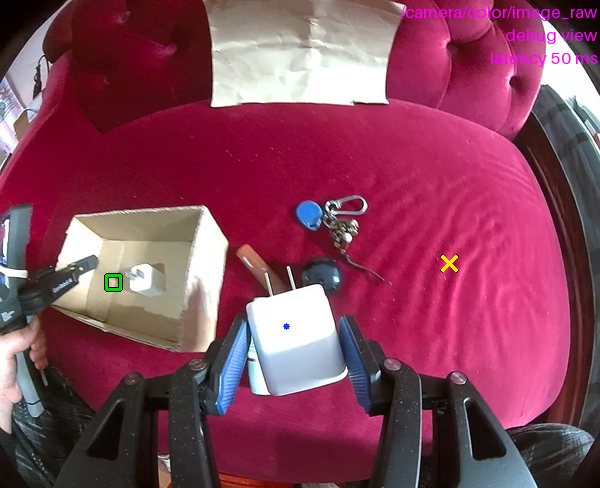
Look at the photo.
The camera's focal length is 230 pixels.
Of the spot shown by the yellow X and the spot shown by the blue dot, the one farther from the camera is the spot shown by the yellow X.
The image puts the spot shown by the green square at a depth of 23.3 cm.
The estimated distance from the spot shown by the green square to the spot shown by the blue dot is 26.8 cm.
